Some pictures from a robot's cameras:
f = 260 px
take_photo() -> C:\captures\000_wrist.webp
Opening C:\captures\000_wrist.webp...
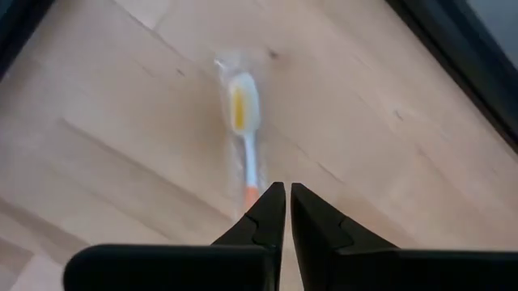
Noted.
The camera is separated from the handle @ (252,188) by 16 centimetres.
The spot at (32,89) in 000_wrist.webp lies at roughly 13 centimetres from the camera.
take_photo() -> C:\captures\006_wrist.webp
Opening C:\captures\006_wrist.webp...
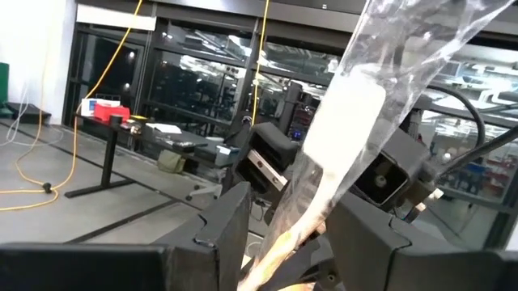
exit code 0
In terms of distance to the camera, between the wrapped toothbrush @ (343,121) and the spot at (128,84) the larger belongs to the spot at (128,84).
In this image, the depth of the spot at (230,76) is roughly 370 centimetres.
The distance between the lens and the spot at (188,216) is 272 centimetres.
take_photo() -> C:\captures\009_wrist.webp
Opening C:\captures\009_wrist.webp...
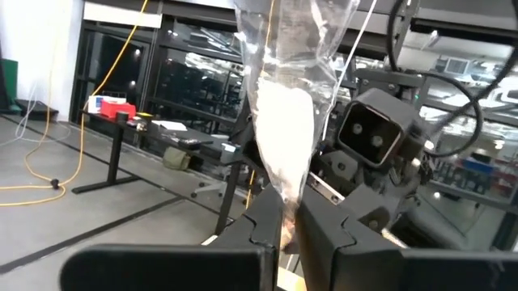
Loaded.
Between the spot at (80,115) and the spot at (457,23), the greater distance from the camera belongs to the spot at (80,115).
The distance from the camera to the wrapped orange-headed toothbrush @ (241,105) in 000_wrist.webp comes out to 15 centimetres.
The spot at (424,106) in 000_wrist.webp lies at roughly 17 centimetres from the camera.
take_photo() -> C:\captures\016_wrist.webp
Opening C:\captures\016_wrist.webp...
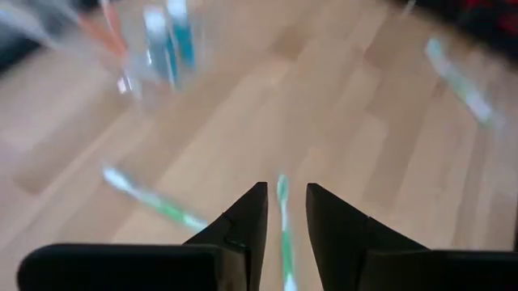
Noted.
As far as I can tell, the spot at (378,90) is 44 centimetres from the camera.
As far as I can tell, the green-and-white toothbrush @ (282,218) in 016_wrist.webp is 33 centimetres from the camera.
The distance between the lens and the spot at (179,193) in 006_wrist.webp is 323 centimetres.
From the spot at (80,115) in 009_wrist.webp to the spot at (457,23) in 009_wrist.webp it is 552 centimetres.
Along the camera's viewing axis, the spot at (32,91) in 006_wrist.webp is 401 centimetres out.
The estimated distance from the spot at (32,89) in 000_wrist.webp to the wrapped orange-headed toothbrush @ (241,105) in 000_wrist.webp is 11 centimetres.
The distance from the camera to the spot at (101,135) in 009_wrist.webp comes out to 446 centimetres.
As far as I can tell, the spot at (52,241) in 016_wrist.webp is 28 centimetres from the camera.
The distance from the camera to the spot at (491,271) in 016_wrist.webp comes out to 3 centimetres.
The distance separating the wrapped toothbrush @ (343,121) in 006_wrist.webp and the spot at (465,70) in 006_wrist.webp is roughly 379 centimetres.
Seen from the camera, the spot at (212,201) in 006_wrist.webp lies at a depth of 320 centimetres.
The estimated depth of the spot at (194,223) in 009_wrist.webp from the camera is 252 centimetres.
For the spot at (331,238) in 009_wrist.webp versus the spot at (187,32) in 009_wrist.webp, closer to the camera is the spot at (331,238) in 009_wrist.webp.
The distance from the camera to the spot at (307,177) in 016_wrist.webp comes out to 36 centimetres.
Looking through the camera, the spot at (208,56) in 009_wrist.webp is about 379 centimetres away.
